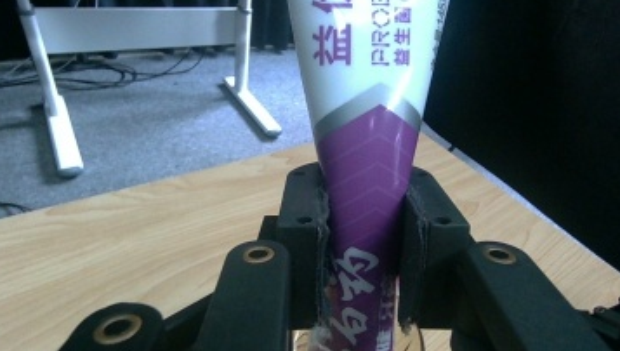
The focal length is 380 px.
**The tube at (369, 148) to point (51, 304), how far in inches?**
11.8

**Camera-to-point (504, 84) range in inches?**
46.7

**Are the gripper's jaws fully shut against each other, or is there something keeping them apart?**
They are closed around an object, which keeps them apart.

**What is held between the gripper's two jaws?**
A purple and white tube

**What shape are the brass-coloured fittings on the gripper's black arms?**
They are round, like small rings.

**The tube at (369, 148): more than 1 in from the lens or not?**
Yes.

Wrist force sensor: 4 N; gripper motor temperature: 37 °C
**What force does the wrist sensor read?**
4 N

